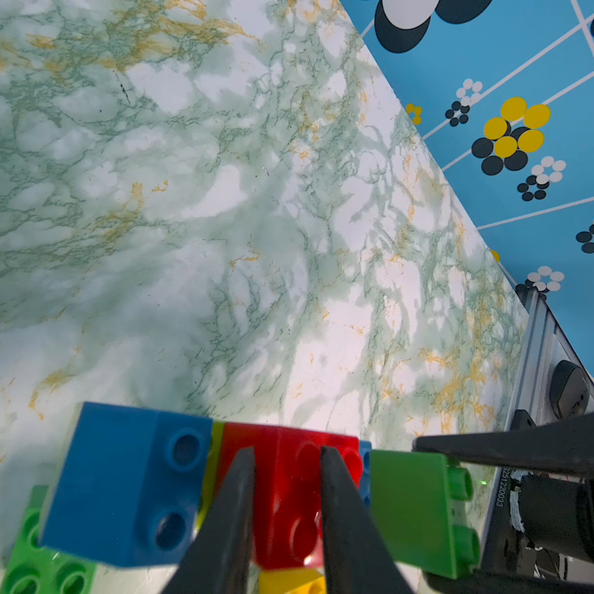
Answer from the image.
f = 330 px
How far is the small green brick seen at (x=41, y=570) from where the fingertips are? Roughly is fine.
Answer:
approx. 111 millimetres
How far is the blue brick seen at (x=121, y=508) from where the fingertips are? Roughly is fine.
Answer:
approx. 41 millimetres
